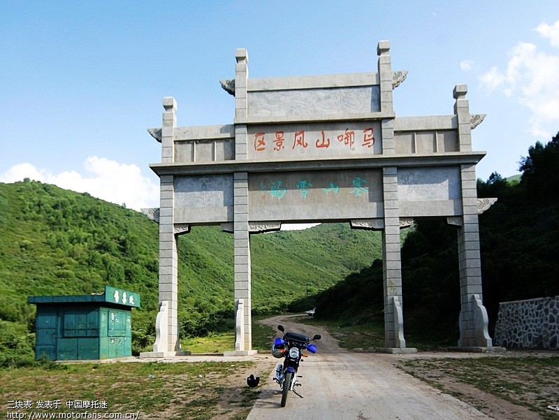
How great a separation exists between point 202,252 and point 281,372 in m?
47.2

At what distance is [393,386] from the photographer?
9023mm

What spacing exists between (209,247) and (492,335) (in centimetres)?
4386

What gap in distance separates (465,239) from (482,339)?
302cm

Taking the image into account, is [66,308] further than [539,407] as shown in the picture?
Yes

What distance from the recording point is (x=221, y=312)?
35156 mm

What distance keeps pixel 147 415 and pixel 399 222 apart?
11.4m

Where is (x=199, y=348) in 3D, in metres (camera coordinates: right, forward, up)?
(-3.03, 20.47, -5.24)

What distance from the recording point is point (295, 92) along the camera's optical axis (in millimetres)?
17781

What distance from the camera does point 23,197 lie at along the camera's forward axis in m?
44.9

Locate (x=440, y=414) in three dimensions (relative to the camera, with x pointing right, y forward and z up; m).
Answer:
(2.05, 6.87, -2.59)

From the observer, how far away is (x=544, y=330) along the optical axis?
629 inches

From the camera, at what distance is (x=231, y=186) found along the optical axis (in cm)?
1752

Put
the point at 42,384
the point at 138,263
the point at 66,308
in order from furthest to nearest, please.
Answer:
the point at 138,263
the point at 66,308
the point at 42,384

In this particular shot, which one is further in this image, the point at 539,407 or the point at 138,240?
the point at 138,240

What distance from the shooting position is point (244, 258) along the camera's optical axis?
55.5 feet

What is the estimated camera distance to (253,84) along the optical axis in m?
17.8

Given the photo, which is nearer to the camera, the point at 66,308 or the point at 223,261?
the point at 66,308

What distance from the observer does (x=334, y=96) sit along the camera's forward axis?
58.0 feet

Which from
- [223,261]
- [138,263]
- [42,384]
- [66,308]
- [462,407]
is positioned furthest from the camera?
[223,261]

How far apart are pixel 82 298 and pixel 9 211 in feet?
102

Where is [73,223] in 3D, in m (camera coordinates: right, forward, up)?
(-16.41, 42.94, -1.11)

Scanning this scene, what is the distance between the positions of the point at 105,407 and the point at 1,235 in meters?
33.4
